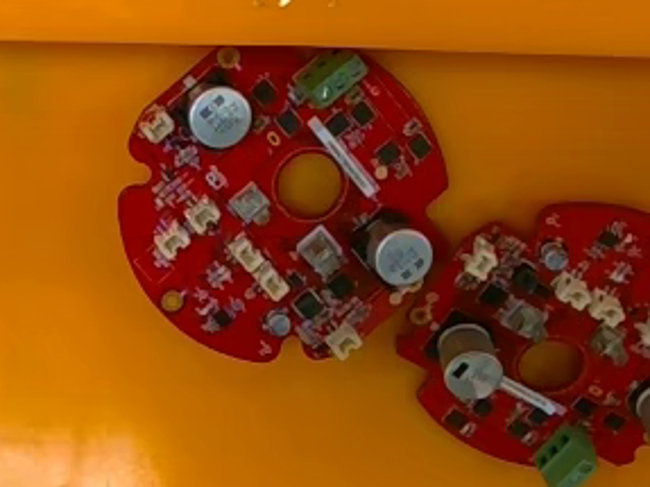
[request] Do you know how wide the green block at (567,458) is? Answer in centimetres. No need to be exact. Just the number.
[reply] 2
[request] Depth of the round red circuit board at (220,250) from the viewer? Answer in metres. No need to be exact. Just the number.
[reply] 0.25
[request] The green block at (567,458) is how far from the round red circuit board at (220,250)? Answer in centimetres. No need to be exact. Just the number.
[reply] 12
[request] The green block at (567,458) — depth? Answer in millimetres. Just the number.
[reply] 261
